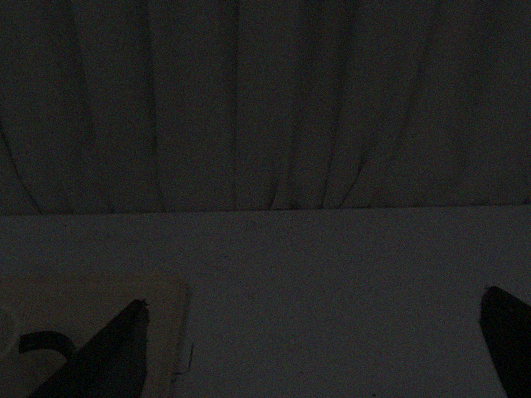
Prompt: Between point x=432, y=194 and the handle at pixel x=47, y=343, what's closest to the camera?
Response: the handle at pixel x=47, y=343

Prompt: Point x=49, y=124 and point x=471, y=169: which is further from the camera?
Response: point x=471, y=169

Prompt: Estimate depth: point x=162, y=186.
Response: 60.7 cm

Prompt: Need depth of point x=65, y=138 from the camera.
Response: 54.7 cm

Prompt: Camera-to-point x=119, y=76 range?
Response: 50.6 cm

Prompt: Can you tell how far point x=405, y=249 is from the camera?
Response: 56.7 cm

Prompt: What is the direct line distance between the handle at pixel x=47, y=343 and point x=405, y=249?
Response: 42.2 cm

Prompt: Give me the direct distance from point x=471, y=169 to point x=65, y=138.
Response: 54.5 cm

